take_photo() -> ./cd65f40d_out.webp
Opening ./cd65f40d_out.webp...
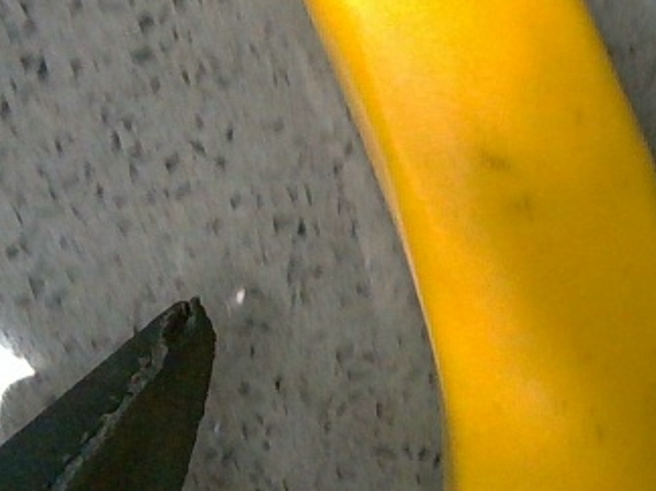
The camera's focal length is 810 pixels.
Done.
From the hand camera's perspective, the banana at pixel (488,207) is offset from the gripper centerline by 20 mm up.
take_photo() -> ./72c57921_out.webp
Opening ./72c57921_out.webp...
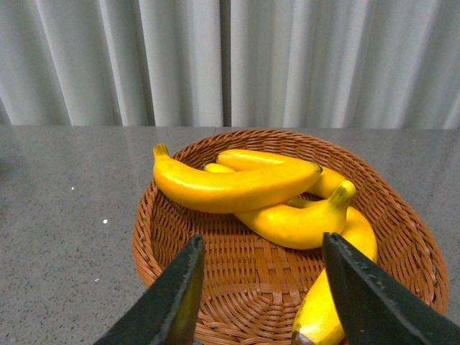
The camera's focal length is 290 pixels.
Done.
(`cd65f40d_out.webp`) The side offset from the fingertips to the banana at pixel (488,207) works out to 3 mm left.
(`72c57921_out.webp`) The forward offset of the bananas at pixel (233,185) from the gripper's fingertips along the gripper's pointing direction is 167 mm.
